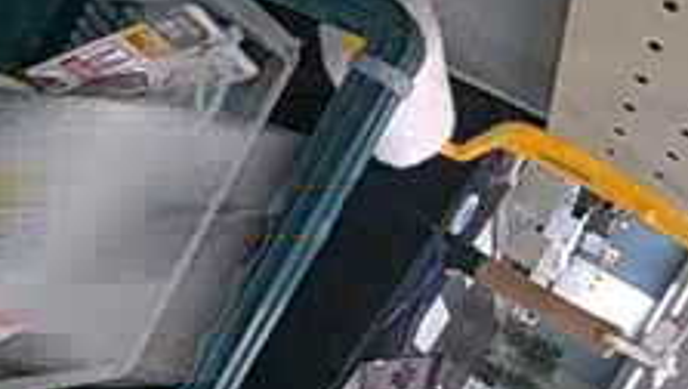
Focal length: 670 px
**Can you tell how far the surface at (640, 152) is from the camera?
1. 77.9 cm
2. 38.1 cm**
2. 38.1 cm

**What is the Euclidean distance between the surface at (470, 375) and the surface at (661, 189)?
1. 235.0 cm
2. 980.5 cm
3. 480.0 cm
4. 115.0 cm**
3. 480.0 cm

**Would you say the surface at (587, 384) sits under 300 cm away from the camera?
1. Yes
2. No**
2. No

